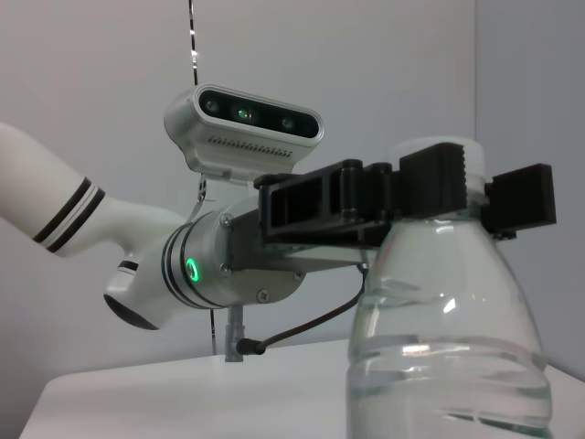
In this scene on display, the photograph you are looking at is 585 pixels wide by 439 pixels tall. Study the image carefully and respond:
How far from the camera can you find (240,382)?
2.144 feet

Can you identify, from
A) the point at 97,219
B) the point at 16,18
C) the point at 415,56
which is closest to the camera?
the point at 97,219

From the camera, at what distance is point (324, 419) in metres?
0.555

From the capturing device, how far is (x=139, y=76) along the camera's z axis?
2.289 ft

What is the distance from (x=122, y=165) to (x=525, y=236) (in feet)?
1.712

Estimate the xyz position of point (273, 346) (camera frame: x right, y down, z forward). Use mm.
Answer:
(-35, 175, 771)

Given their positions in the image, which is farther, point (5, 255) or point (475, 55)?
point (475, 55)

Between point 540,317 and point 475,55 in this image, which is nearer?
point 540,317

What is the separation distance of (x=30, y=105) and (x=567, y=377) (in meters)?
0.705

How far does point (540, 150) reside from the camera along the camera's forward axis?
672 millimetres

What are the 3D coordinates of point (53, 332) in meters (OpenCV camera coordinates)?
(-0.311, 0.142, 0.709)

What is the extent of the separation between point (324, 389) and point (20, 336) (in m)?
0.388

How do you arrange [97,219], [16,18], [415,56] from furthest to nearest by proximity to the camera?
[415,56]
[16,18]
[97,219]

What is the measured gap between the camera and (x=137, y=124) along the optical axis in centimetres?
70.5

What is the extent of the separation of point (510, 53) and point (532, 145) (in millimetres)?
127

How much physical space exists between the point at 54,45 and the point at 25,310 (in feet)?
1.076

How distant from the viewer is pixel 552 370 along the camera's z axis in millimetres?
654

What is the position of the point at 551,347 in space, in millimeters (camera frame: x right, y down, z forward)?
(307, 155, 679)

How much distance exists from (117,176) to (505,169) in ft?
1.666

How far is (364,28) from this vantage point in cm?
75.8

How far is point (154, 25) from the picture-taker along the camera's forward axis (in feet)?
2.295

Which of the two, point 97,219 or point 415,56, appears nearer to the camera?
point 97,219

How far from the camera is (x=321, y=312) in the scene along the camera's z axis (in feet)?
2.605
